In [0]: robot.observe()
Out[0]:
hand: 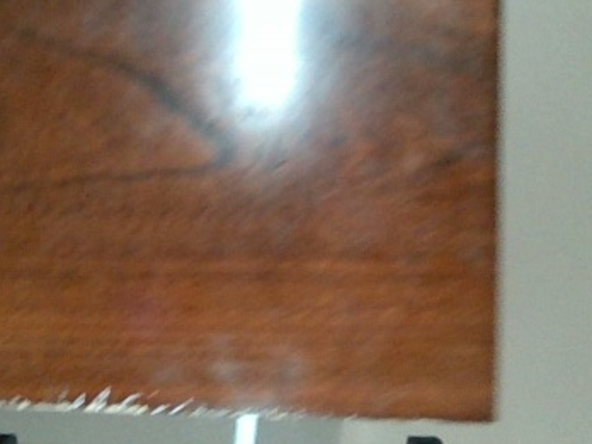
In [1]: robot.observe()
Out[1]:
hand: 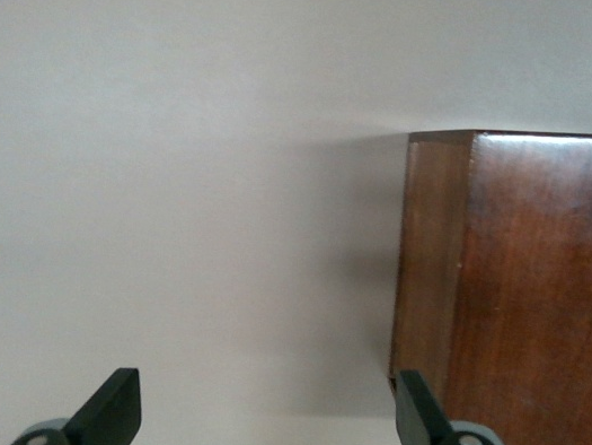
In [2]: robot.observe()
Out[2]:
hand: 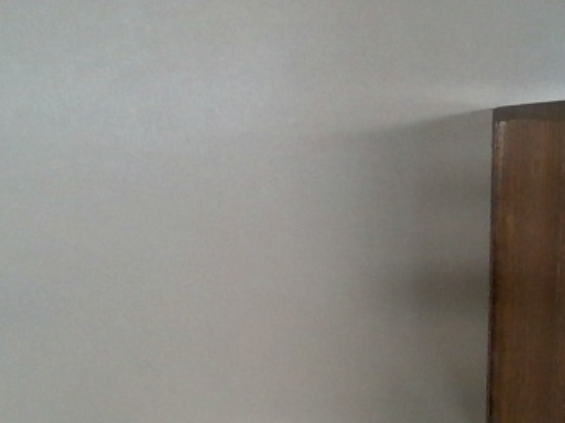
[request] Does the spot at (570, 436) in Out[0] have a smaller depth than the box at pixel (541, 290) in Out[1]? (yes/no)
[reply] No.
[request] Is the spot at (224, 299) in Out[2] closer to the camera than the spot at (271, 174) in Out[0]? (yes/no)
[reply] No.
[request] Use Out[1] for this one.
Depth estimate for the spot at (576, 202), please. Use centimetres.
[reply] 36.4
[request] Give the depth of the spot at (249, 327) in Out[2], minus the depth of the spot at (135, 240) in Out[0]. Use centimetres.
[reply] 36.6
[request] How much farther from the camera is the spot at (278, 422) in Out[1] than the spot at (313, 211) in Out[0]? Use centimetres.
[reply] 37.6
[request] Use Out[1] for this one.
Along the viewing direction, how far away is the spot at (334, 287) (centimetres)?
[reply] 59.9
